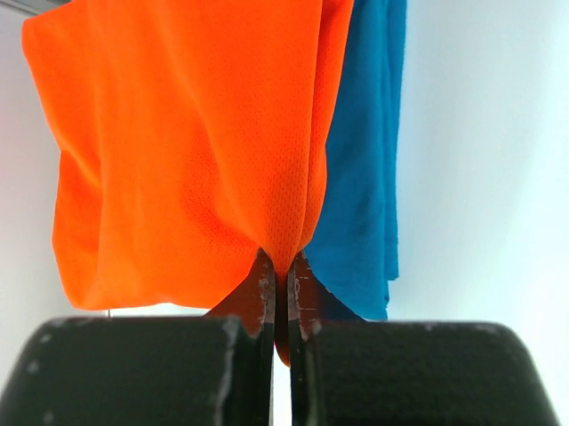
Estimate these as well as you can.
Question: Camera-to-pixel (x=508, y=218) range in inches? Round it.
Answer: 7

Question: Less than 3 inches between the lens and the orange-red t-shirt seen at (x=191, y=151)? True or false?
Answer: false

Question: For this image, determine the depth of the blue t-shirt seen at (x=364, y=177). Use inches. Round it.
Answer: 7

